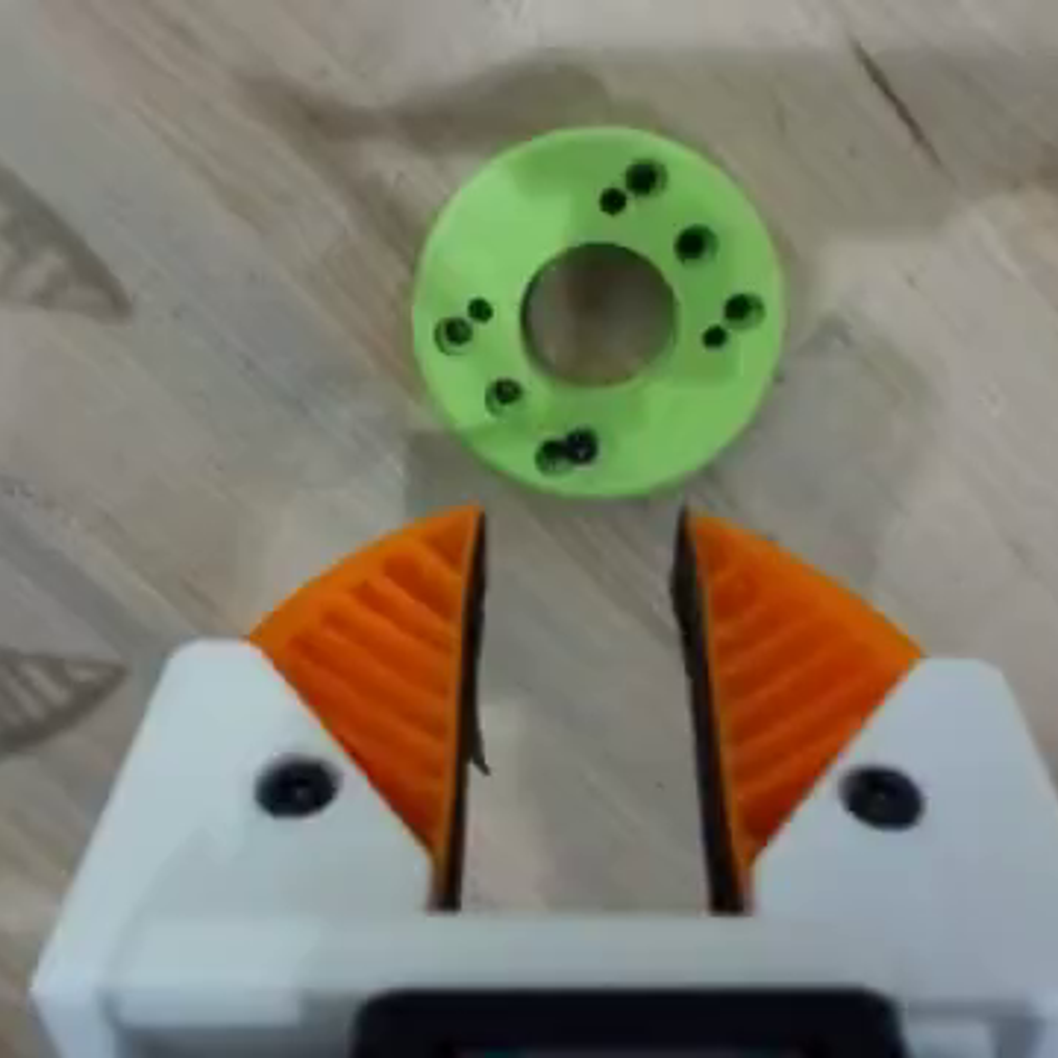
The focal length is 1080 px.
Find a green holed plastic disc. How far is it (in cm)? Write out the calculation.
Pixel: (592, 186)
Endpoints: (415, 311), (783, 311)
Size in pixels = 783 - 415 = 368 px
True size ≈ 8.7 cm
Distance from the camera = focal length * true size / size in pixels = 1080 * 8.7 / 368 = 25.5 cm
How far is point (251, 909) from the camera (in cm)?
10.4
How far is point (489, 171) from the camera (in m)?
0.245
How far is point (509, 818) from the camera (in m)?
0.322
